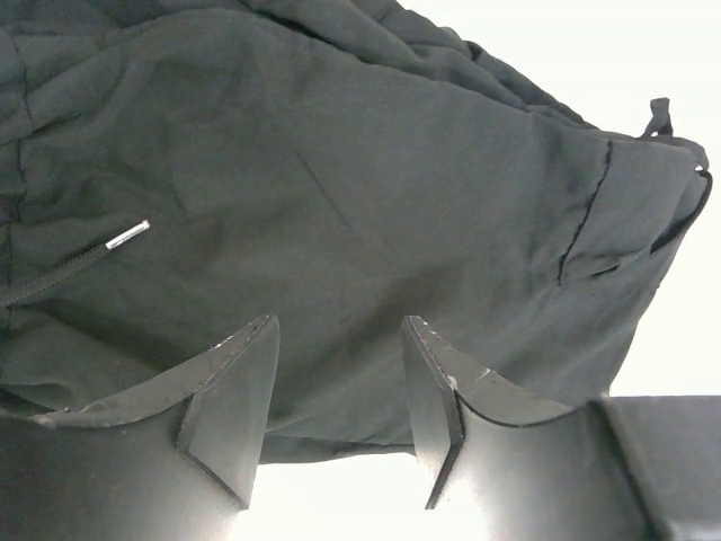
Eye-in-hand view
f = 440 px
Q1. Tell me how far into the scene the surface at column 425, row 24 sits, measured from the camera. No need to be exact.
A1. 9 inches

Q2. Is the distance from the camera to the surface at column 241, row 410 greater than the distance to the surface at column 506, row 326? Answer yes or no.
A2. No

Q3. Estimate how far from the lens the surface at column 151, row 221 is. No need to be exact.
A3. 8 inches

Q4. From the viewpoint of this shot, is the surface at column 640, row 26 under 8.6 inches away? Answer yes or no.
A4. No

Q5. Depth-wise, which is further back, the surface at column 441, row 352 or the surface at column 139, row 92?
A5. The surface at column 139, row 92

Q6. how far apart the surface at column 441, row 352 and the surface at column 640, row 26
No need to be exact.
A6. 12 inches

